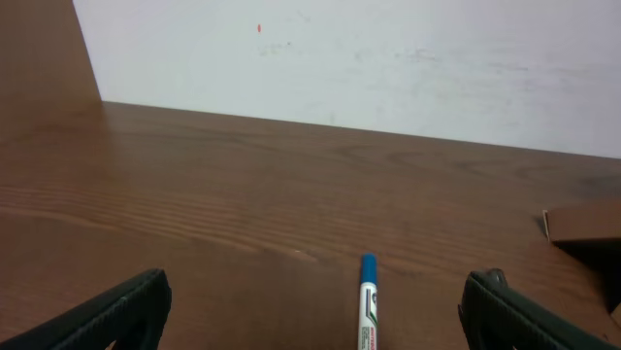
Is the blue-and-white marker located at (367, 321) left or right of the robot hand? Right
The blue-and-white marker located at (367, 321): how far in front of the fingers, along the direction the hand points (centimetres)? About 10.4 cm
